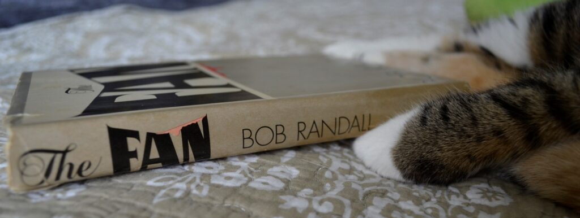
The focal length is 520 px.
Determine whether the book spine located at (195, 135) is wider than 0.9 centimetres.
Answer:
Yes.
